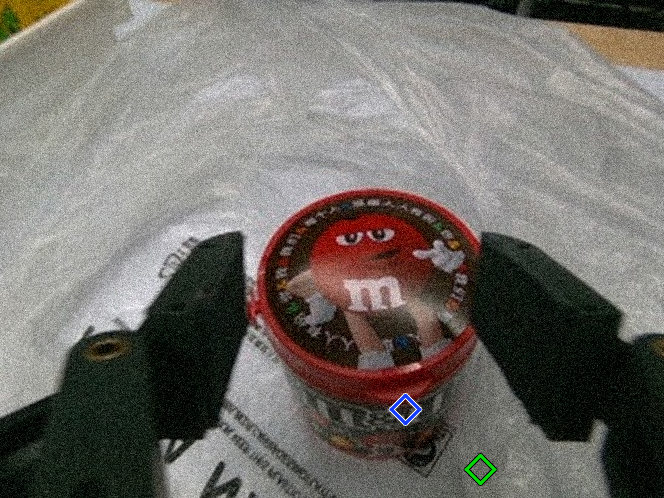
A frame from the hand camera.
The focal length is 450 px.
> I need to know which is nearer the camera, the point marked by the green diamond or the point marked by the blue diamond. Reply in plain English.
Between the point marked by the green diamond and the point marked by the blue diamond, the one more in the foreground is the point marked by the blue diamond.
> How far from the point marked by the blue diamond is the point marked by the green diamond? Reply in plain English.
In the real scene, the point marked by the green diamond and the point marked by the blue diamond are separated by 5.5 cm, point to point.
